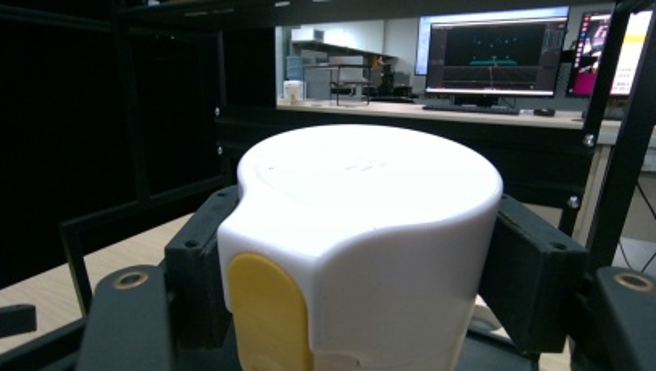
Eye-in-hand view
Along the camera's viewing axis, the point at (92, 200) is 107 cm out.
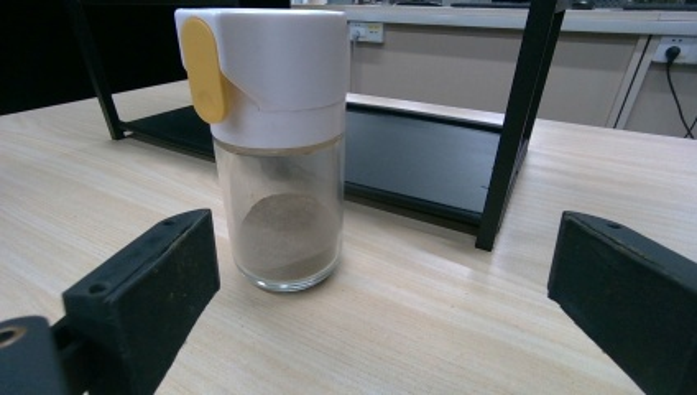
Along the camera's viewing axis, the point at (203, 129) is 40 cm out.
